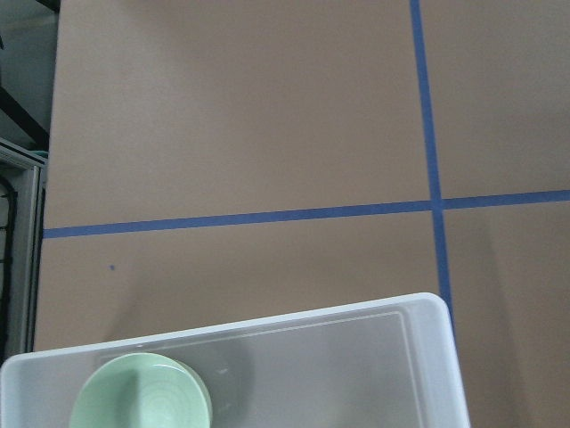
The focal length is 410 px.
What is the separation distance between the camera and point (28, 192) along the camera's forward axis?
1.248 m

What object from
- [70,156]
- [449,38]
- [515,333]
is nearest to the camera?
[515,333]

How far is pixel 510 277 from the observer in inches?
14.34

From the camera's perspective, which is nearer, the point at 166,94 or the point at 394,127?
the point at 394,127

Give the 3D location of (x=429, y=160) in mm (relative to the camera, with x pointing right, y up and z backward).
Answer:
(137, 53, -393)

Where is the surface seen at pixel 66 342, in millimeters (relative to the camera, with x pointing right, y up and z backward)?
(-214, -124, -404)

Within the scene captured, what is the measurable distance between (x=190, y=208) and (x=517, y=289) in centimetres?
31.2

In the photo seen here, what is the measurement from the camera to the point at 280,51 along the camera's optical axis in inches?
17.06

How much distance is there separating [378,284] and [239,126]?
0.683ft

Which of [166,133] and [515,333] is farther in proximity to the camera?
[166,133]

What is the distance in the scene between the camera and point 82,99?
452mm

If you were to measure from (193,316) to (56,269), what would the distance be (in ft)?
0.500

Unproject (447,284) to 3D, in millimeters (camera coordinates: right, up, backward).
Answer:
(145, -61, -370)

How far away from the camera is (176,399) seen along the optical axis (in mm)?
378

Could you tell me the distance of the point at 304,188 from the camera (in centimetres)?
40.3

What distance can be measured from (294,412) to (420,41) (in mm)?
375

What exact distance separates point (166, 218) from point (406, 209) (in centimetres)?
23.5

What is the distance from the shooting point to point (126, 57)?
45.5 cm

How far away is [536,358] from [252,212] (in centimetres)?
28.0

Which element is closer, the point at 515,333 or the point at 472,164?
the point at 515,333

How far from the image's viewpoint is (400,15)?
424 millimetres

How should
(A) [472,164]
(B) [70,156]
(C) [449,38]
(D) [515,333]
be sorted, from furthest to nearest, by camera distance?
(B) [70,156], (C) [449,38], (A) [472,164], (D) [515,333]

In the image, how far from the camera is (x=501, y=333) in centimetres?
35.7
